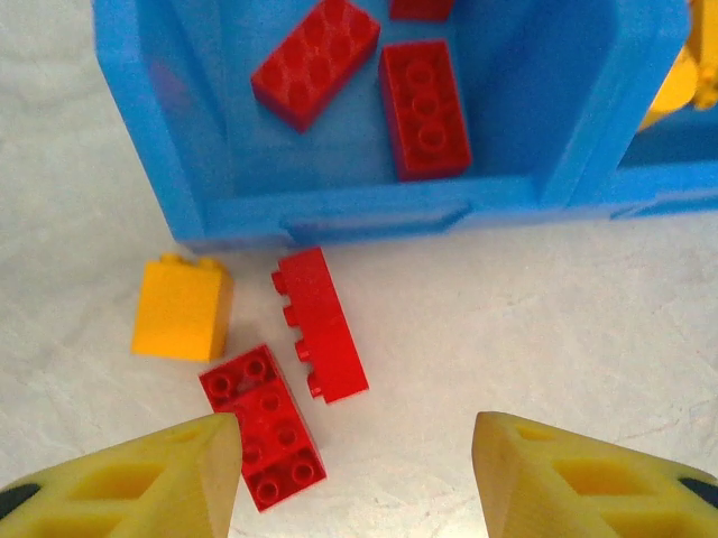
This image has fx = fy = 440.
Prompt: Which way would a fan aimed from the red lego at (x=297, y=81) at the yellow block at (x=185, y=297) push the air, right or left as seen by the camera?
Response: left

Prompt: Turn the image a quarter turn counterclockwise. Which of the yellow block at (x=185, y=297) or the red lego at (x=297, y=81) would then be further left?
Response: the red lego

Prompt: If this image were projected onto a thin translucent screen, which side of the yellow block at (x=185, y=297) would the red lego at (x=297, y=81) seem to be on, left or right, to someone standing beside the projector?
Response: right

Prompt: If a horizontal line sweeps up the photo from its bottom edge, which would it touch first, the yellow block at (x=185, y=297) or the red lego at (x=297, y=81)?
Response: the yellow block

